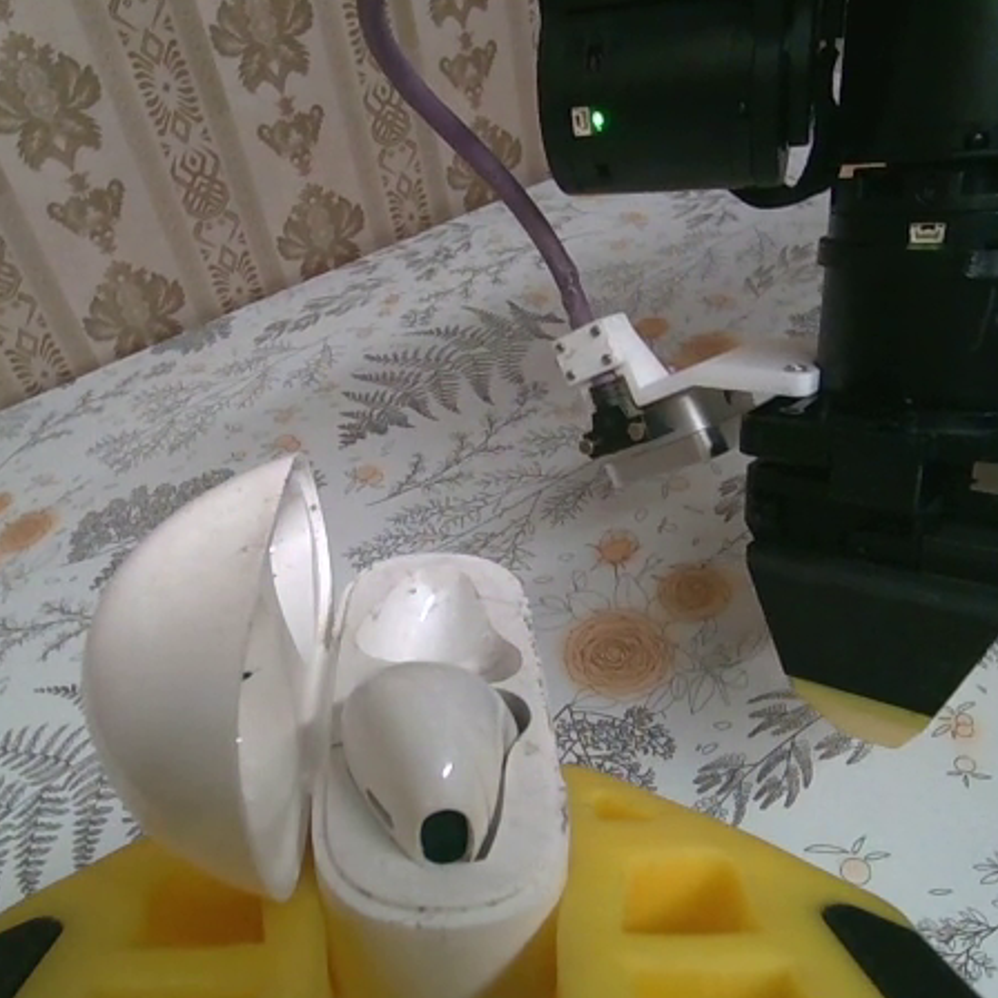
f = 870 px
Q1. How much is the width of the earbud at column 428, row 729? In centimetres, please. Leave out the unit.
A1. 1.3

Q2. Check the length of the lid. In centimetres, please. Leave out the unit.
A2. 3.2

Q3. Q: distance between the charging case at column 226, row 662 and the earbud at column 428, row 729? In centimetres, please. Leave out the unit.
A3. 1.6

